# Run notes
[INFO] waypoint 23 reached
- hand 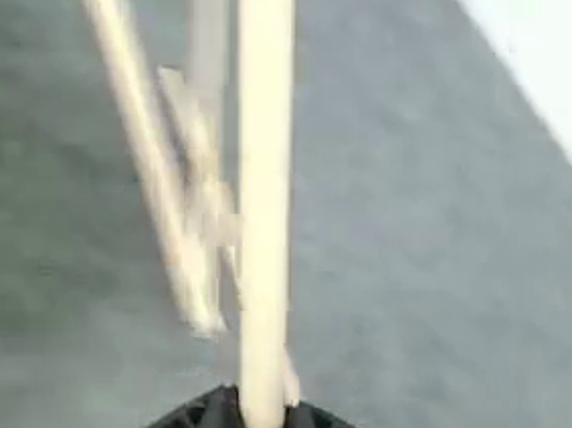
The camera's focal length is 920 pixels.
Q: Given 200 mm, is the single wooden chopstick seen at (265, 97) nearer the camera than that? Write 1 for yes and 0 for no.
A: 1
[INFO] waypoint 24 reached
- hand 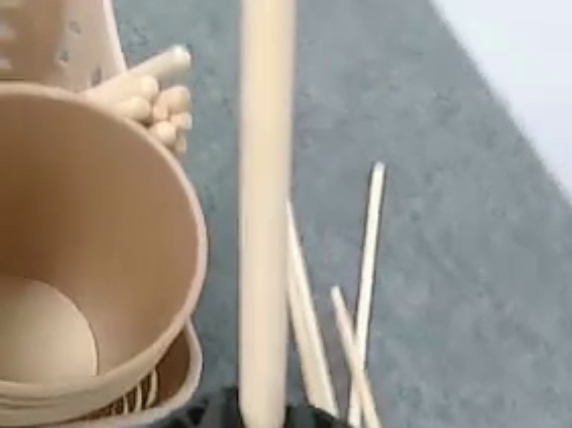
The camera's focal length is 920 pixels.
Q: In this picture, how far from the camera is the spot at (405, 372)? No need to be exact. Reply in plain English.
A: The camera is 457 mm from the spot at (405, 372).
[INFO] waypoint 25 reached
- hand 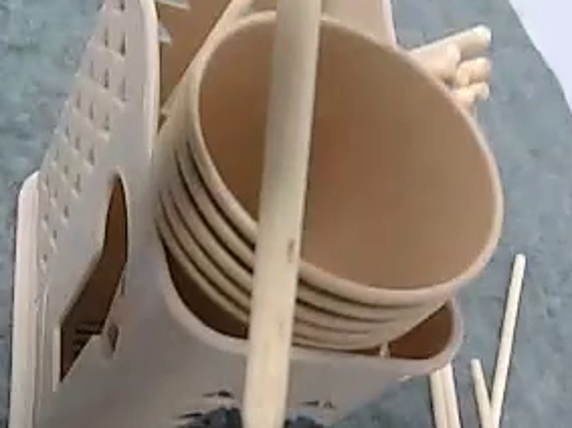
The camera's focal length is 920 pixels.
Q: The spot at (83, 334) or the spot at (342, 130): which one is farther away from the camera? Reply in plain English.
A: It would be the spot at (83, 334).
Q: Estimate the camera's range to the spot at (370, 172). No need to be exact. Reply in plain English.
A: It's 245 mm away.
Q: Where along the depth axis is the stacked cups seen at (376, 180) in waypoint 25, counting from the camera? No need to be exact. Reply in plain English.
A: Maybe 245 mm.
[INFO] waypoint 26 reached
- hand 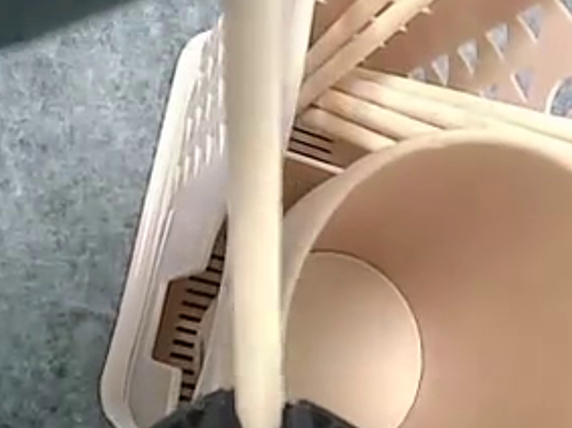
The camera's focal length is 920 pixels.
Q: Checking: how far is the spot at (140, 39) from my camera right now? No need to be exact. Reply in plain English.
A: The spot at (140, 39) sits about 342 mm away.
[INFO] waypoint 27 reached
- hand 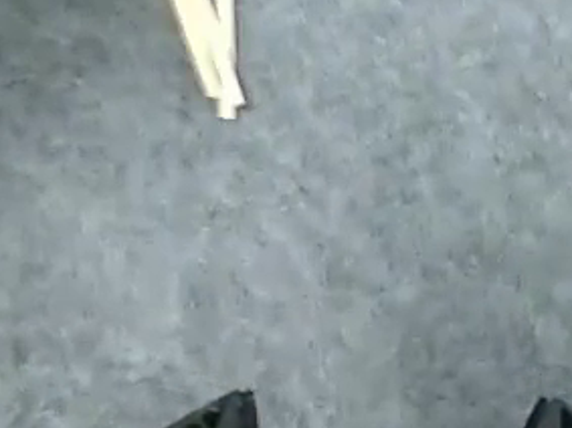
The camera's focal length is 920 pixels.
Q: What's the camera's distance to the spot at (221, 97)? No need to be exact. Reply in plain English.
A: The spot at (221, 97) sits about 301 mm away.
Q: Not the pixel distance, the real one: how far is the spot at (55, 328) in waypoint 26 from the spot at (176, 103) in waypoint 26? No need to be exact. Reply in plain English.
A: It comes to 91 mm.
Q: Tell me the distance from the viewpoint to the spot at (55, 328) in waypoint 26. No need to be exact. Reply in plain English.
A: Roughly 312 mm.
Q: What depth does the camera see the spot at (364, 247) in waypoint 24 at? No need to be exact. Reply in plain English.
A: Roughly 491 mm from the viewpoint.
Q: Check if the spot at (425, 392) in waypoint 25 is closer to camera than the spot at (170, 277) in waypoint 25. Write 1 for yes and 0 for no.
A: 0
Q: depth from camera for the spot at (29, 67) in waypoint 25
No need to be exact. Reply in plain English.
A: I'd say 417 mm.
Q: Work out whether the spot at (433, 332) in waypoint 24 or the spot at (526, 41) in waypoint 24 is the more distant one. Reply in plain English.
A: It's the spot at (526, 41) in waypoint 24.
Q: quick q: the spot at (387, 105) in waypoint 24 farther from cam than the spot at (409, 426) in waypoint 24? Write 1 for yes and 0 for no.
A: 1
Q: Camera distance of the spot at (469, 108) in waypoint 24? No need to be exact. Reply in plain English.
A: 585 mm, roughly.
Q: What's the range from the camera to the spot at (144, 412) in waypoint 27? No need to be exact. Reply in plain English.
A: 281 mm from the camera.
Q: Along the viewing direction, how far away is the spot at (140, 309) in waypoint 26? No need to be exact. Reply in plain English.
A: Somewhere near 315 mm.
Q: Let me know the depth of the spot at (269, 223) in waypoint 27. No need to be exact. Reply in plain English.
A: Approximately 300 mm.
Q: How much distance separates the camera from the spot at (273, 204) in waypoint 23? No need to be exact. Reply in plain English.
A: Looks like 131 mm.
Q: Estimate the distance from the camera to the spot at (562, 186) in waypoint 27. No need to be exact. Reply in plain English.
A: Somewhere near 342 mm.
